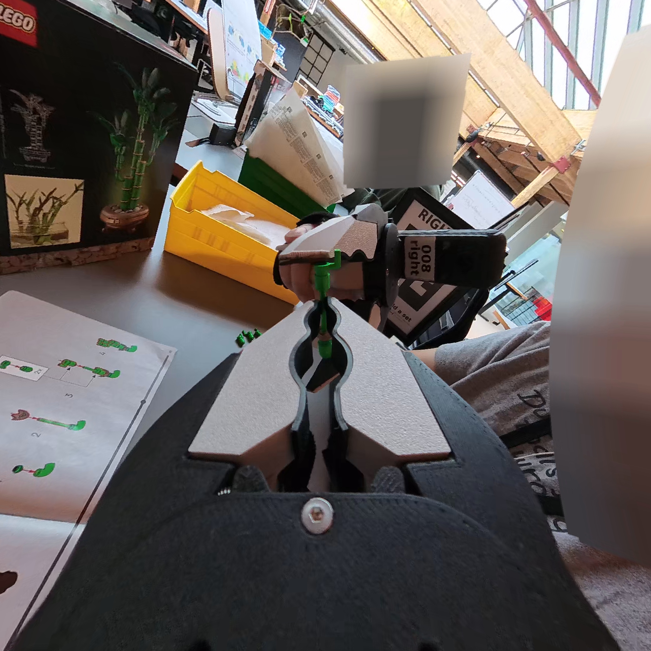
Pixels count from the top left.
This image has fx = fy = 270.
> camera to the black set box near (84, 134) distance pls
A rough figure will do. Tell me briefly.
Its depth is about 27 cm.
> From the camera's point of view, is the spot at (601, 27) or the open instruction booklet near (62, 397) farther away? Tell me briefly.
Farther: the spot at (601, 27)
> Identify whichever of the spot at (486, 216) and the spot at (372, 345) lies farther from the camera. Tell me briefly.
the spot at (486, 216)
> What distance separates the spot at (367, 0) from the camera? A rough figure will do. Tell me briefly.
475 cm from the camera.
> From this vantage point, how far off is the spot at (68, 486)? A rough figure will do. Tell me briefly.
Depth: 22 cm.
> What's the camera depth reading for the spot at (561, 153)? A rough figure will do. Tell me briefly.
Roughly 496 cm.
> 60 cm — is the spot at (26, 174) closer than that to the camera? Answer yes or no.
Yes
